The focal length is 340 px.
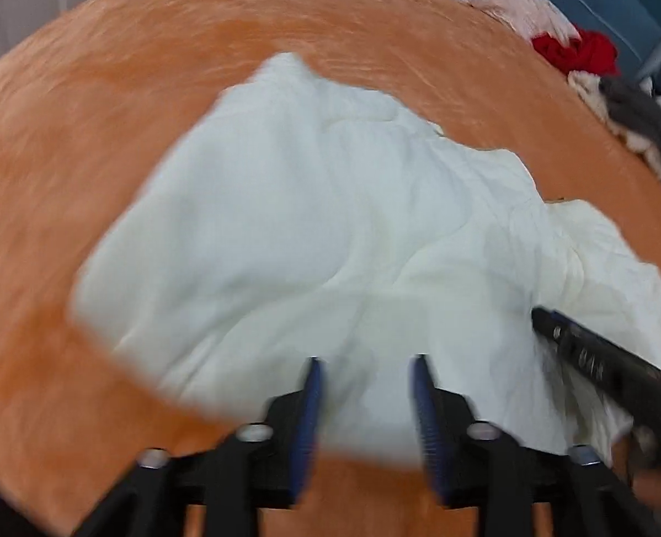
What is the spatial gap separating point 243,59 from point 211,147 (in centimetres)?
24.0

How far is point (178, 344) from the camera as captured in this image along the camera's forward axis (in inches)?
4.84

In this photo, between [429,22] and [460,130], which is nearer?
[460,130]

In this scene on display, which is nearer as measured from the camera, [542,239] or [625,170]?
[542,239]

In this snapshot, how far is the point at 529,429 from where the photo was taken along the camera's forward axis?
16.5 cm

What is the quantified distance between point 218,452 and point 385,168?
0.166 m

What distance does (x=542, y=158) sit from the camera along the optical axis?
1.391 feet

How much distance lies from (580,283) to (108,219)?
0.368 m

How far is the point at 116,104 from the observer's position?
23.6 cm

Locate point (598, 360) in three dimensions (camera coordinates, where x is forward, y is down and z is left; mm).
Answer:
(136, 49, -142)

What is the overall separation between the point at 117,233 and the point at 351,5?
2.007 feet

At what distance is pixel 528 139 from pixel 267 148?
457 mm

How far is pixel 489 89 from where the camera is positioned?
1.583 feet

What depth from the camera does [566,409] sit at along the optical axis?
180 millimetres

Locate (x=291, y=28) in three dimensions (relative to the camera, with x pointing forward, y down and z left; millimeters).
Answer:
(381, -327, 62)

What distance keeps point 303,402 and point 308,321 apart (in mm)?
53

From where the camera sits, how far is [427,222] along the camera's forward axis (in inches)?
7.27

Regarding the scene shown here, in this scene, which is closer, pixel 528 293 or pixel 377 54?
pixel 528 293

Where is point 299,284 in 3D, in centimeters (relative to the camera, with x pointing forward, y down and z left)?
(14.5, 0.7, 1.3)

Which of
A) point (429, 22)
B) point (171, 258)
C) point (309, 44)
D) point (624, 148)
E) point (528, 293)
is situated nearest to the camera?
point (171, 258)

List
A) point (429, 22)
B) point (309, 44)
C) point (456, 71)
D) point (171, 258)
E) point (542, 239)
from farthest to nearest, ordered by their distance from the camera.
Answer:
1. point (429, 22)
2. point (456, 71)
3. point (309, 44)
4. point (542, 239)
5. point (171, 258)

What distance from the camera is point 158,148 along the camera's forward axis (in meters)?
0.229

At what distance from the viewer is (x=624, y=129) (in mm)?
741
